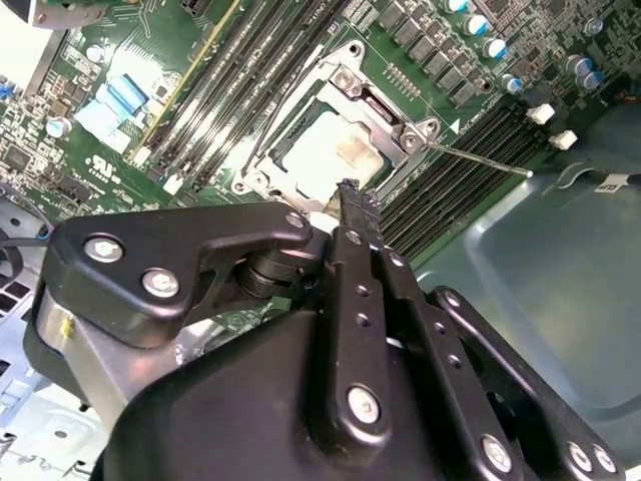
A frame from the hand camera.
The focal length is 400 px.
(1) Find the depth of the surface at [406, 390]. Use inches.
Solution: 3.1 in.
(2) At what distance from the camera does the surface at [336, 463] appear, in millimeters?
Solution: 59 mm.
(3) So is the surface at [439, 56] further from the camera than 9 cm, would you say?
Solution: Yep.
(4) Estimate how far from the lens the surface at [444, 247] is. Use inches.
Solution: 9.7 in.
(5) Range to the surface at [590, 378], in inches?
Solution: 5.6 in.
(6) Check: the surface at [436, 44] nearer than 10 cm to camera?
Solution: Nope.
